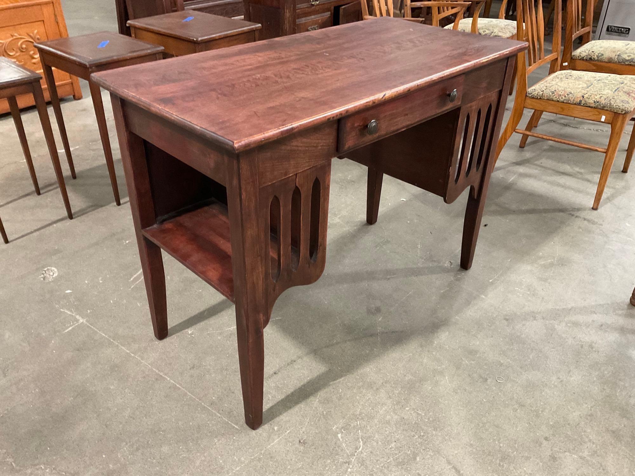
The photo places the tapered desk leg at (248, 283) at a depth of 6.1 feet.
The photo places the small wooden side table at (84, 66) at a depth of 9.0 feet.
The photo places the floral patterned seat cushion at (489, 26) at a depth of 13.8 feet.
